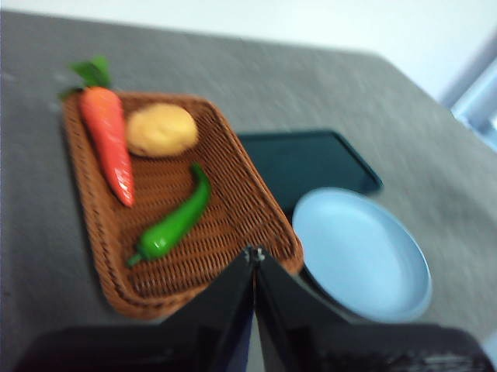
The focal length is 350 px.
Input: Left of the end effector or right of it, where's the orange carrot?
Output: left
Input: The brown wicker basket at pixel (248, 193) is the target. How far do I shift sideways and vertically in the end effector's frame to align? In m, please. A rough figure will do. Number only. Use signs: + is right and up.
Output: [-0.01, -0.08]
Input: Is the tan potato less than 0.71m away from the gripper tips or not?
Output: Yes
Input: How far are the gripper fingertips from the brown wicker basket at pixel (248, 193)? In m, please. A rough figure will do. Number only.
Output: 0.29
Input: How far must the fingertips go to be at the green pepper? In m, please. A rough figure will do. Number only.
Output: 0.25
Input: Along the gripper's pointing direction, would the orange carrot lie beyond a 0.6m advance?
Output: No
